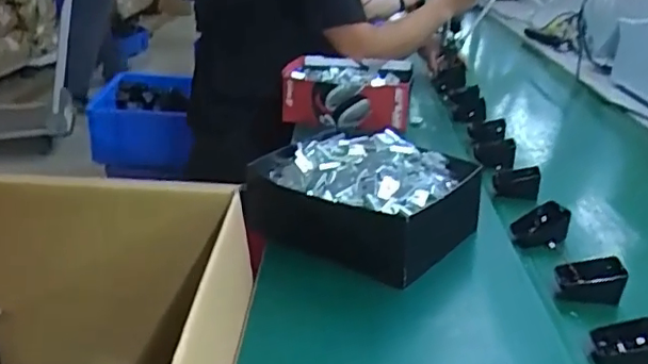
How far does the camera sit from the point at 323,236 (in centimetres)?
68.5

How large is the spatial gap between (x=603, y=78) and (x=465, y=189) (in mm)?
1228

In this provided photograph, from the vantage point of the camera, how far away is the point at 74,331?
0.727 metres

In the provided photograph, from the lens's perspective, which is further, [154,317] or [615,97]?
[615,97]

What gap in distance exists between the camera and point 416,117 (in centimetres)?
127.3

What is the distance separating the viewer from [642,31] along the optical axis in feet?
4.776

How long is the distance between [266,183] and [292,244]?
7.7 centimetres

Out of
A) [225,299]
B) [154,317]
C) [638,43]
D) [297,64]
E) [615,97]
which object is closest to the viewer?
[225,299]

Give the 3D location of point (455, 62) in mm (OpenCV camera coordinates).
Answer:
(335, -305, 1585)

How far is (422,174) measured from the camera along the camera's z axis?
755 mm

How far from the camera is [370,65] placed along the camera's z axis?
1.324 m

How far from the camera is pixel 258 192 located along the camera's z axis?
733 mm

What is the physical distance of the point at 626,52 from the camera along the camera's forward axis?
5.110 feet

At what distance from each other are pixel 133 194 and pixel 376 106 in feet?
1.964

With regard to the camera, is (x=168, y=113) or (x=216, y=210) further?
(x=168, y=113)

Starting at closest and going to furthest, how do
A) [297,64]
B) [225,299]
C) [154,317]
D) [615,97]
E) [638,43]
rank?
[225,299] < [154,317] < [297,64] < [638,43] < [615,97]

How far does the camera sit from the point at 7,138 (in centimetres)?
266.9

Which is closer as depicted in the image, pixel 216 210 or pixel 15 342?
pixel 216 210

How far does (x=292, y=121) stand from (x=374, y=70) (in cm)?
24.6

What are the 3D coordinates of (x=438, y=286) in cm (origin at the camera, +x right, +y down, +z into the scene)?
(12.5, 11.4, 67.9)

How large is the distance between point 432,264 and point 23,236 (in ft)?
1.535

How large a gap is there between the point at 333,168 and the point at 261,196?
0.301ft

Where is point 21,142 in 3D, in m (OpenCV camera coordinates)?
(-1.279, -0.169, 2.639)
